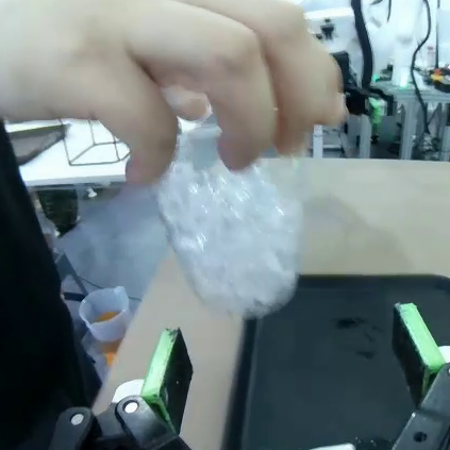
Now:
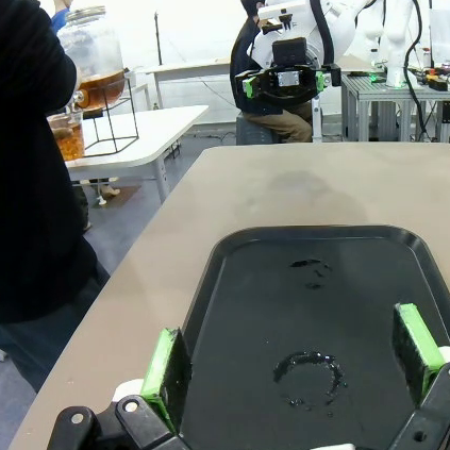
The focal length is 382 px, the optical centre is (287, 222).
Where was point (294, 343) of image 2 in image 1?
[354, 430]
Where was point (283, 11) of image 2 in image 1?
[326, 20]
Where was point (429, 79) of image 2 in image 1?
[434, 79]
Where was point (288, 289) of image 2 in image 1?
[339, 359]
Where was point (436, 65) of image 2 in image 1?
[440, 65]
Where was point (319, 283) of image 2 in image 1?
[372, 350]
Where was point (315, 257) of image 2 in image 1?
[362, 316]
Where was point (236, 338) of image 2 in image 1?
[288, 426]
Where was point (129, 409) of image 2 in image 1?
on the gripper
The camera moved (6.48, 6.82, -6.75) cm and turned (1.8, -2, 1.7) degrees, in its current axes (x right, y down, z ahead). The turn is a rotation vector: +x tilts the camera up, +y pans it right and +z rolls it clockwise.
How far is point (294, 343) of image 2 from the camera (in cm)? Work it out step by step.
Match in image 1: (354, 430)
Lens distortion: too large to triangulate
Estimated depth ≈ 34.5 cm
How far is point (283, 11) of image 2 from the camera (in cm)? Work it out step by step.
Match in image 1: (326, 20)
Lens distortion: too large to triangulate
Estimated depth ≈ 53.9 cm
